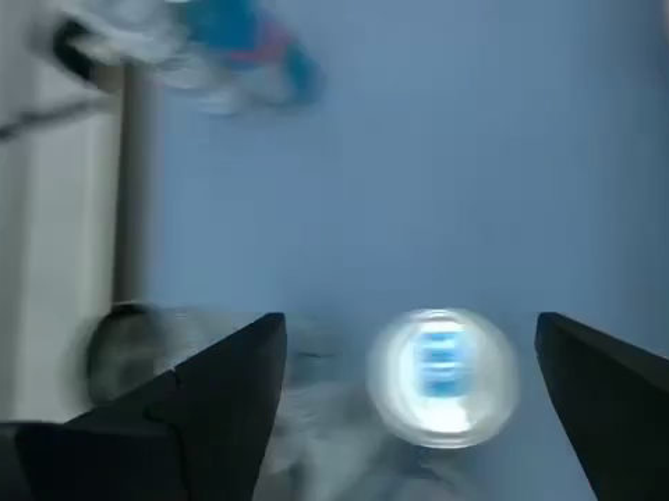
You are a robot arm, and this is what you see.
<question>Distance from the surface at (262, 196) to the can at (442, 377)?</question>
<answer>9.6in</answer>
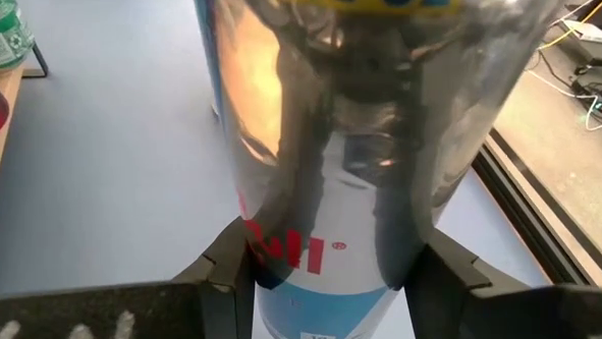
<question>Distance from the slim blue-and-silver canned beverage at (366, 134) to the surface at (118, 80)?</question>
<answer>14.1in</answer>
